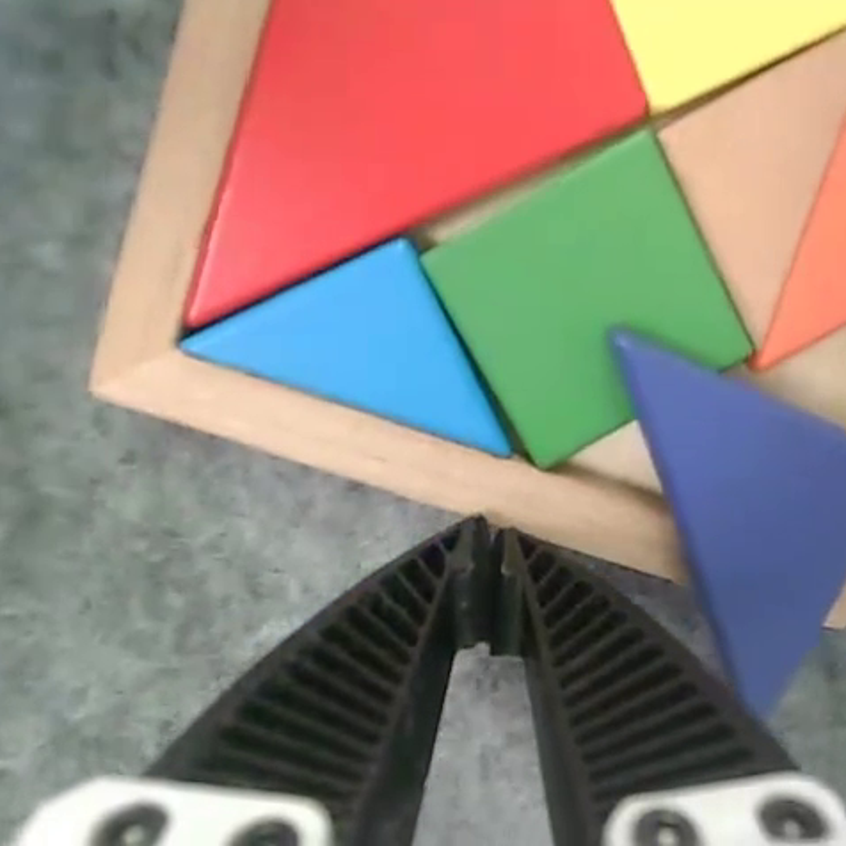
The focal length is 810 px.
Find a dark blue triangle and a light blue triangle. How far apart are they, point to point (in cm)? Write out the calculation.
Dark blue triangle: pixel (752, 491), depth ≈ 11.9 cm
Light blue triangle: pixel (354, 347), depth ≈ 11.5 cm
Gap across the image ≈ 6.2 cm
Depth gap = 11.9 - 11.5 = 0.4 cm
Straight-line distance = sqrt(gap across the image^2 + depth gap^2) = sqrt(6.2^2 + 0.4^2) = 6.2 cm
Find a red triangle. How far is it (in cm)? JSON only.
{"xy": [407, 118], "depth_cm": 10.8}
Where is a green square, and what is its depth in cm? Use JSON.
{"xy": [583, 287], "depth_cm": 11.6}
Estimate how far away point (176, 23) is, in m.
0.111
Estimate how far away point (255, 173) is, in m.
0.109
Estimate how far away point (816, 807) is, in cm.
7.5
